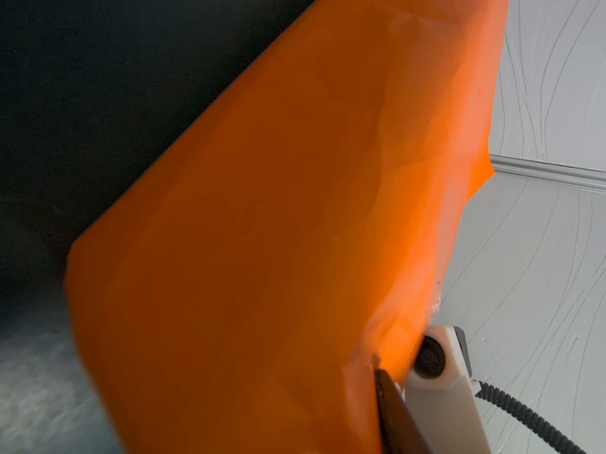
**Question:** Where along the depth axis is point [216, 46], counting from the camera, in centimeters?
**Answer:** ~10.2 centimeters.

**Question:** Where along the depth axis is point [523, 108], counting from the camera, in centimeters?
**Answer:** ~53.3 centimeters.

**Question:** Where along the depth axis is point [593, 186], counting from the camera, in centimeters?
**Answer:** ~58.4 centimeters.

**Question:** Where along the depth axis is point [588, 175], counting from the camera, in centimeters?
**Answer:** ~57.5 centimeters.

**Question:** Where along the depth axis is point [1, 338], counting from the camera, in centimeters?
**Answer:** ~7.8 centimeters.

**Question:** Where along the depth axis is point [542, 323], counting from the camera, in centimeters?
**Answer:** ~57.4 centimeters.

